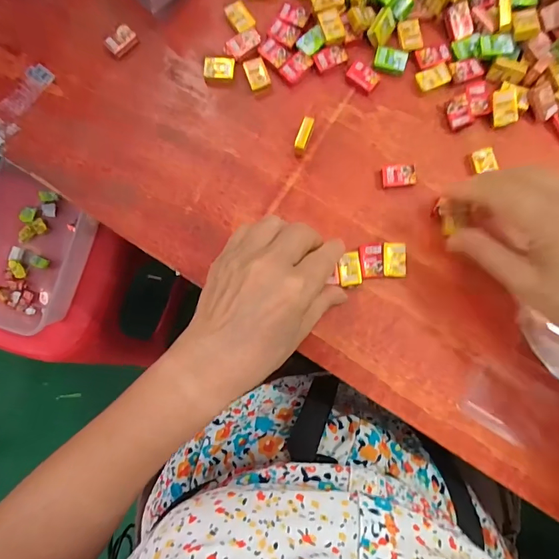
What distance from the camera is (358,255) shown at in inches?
11.78

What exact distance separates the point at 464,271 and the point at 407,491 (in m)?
0.17

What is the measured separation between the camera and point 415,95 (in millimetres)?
317

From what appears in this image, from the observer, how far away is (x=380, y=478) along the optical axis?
279 mm

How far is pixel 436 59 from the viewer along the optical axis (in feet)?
1.03

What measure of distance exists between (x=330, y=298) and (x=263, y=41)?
0.718 ft

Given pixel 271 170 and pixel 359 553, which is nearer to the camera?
pixel 359 553

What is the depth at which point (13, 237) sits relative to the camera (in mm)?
617

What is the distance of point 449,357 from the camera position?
0.30 meters

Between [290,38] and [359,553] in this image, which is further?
[290,38]

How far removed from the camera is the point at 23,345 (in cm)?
61.8

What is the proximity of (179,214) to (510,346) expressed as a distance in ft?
0.90

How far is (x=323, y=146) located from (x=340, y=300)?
0.419 ft

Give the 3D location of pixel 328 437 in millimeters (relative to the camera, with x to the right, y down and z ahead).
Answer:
(41, 134, 328)

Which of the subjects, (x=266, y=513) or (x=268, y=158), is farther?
(x=268, y=158)

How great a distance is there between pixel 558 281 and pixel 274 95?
247 millimetres

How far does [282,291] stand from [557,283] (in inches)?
6.08

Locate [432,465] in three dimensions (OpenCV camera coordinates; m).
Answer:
(0.129, 0.157, 0.327)

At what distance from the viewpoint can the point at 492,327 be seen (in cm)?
29.3

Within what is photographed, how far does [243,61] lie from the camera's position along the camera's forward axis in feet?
1.05

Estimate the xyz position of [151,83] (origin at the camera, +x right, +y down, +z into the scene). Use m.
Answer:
(-0.108, -0.166, 0.329)
